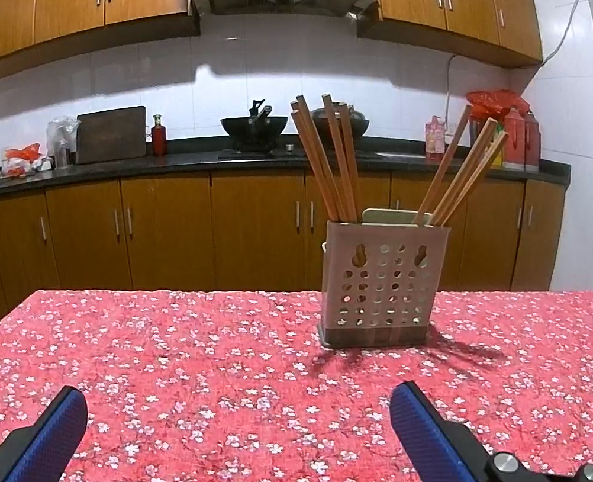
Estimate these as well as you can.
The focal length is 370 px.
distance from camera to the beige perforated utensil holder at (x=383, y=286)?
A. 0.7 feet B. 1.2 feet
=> B
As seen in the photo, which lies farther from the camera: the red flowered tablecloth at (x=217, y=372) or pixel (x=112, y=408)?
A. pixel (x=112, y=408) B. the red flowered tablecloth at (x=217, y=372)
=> B
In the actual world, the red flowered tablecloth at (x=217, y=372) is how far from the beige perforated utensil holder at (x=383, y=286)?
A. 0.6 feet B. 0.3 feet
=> A
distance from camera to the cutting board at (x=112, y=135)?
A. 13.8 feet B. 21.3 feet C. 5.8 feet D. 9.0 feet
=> C
